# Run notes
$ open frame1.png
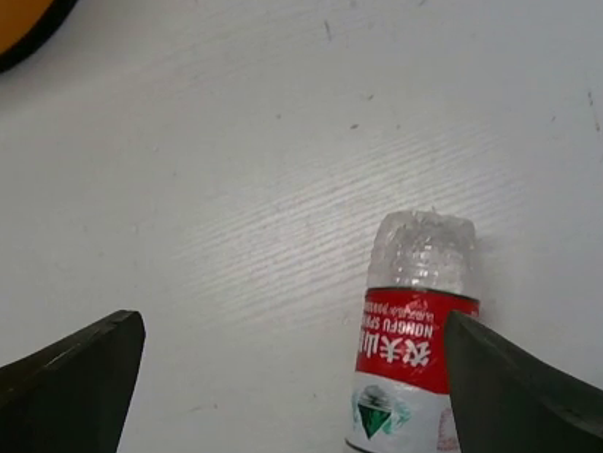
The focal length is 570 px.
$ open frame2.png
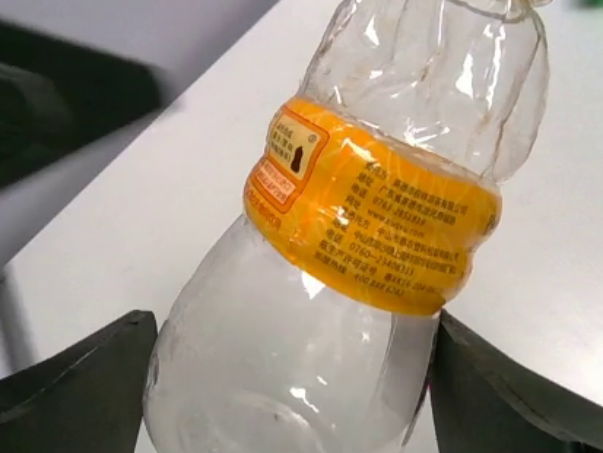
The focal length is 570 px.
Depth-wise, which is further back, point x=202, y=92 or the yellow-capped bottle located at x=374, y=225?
point x=202, y=92

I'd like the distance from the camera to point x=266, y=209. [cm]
11.6

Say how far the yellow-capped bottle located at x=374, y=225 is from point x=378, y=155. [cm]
1.3

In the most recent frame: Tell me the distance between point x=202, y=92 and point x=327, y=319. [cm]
58.3

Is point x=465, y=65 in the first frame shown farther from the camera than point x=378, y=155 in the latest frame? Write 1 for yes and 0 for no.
1

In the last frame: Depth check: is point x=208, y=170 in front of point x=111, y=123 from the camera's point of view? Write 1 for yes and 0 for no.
0

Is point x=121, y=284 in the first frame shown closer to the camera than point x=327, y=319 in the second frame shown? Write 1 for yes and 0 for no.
0

